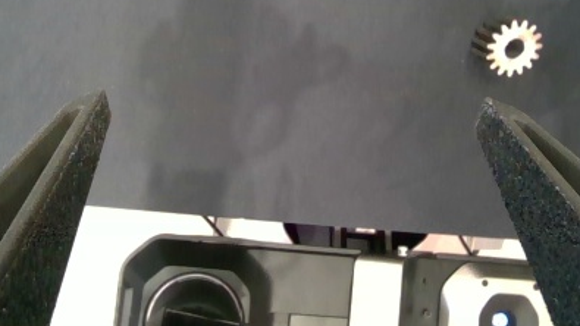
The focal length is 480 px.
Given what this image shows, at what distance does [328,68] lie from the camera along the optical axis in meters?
0.371

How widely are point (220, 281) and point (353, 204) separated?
14.5 cm

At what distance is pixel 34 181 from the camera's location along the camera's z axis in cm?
8.9

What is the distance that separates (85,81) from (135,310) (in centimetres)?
23.5

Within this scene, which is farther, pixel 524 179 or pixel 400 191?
pixel 400 191

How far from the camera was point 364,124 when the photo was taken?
1.295 ft

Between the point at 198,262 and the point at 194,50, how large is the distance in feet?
0.704

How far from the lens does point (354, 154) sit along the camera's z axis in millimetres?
406

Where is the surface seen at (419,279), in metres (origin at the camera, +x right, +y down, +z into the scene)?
(0.138, 0.125, 0.539)

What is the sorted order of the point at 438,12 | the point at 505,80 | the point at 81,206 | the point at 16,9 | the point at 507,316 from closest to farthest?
the point at 81,206
the point at 16,9
the point at 438,12
the point at 505,80
the point at 507,316

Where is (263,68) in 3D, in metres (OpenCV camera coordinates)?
(-0.021, -0.074, 0.365)

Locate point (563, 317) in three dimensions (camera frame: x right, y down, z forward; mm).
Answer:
(52, 29, 97)

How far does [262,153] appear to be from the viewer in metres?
0.395

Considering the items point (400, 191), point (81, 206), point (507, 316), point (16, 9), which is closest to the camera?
point (81, 206)

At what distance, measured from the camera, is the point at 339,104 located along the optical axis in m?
0.385

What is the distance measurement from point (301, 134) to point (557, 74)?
0.213 meters

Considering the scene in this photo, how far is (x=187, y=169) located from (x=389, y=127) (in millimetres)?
171

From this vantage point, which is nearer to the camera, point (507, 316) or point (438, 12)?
point (438, 12)

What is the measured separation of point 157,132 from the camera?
0.376 metres

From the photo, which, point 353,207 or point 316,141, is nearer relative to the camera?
point 316,141

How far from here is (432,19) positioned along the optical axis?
365mm

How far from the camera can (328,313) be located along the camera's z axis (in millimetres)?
501

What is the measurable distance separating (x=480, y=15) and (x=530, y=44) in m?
0.042
